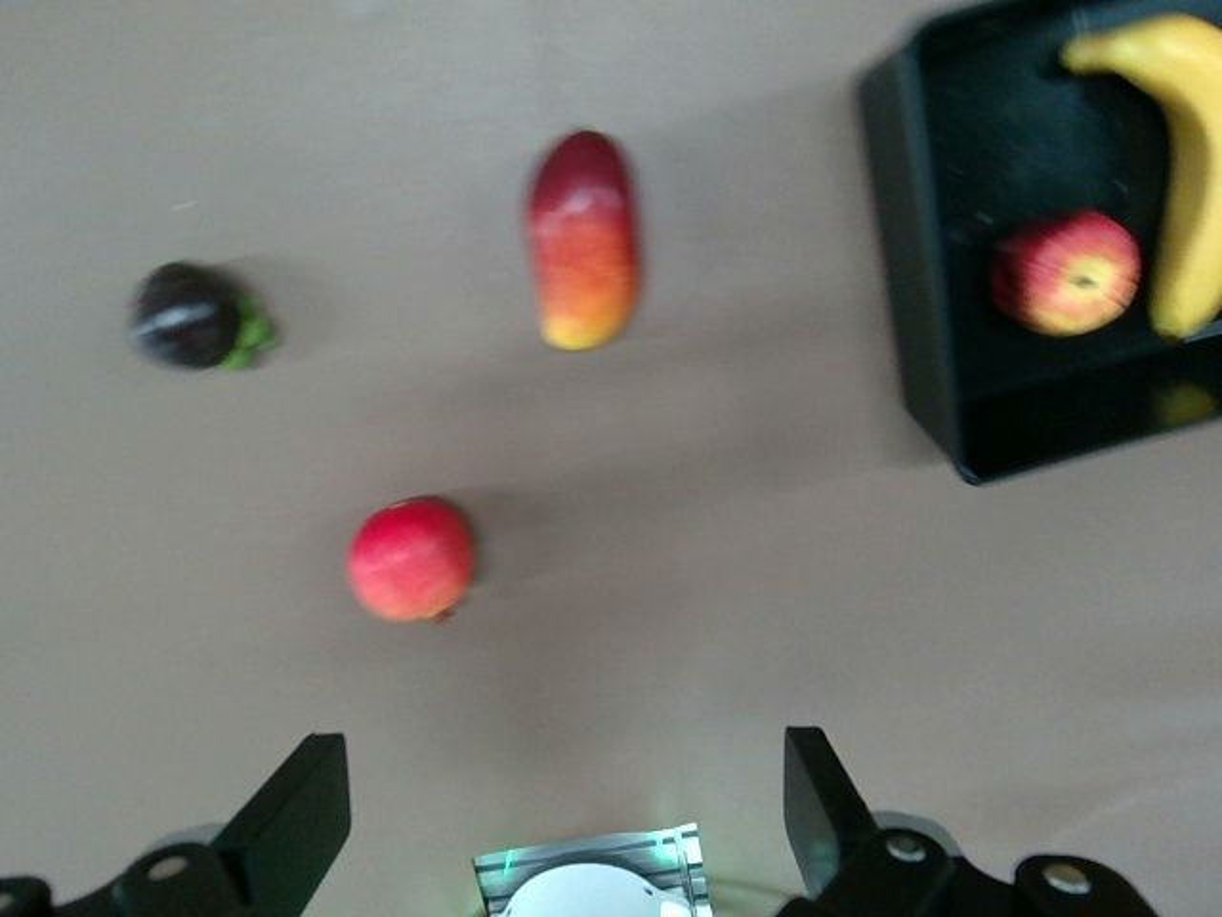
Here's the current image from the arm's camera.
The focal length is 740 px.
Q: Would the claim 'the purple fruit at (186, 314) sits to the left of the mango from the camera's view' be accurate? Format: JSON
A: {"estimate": "yes"}
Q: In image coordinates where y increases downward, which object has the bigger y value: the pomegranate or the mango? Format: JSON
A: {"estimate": "the pomegranate"}
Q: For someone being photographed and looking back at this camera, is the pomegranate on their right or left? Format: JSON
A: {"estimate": "right"}
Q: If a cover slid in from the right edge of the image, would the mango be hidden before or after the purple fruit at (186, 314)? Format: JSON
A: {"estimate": "before"}
